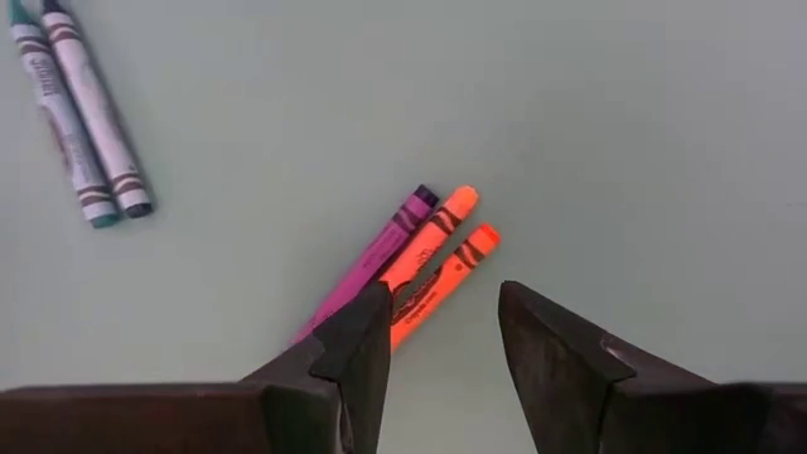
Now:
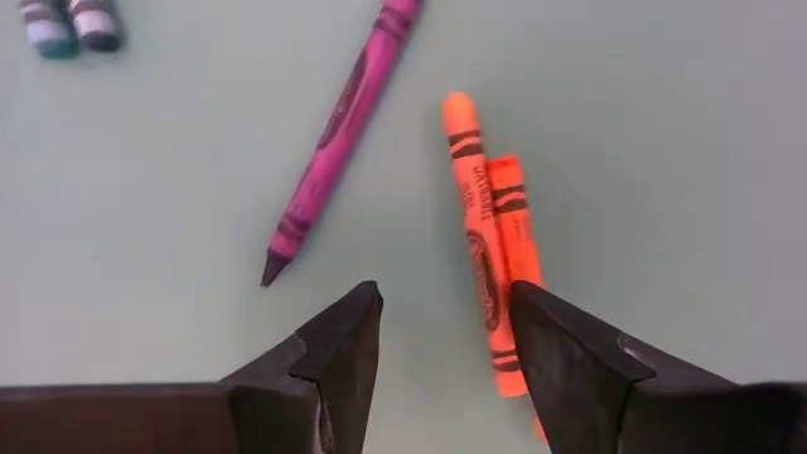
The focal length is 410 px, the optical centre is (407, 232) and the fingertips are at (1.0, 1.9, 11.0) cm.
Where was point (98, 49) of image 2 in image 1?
[138, 215]
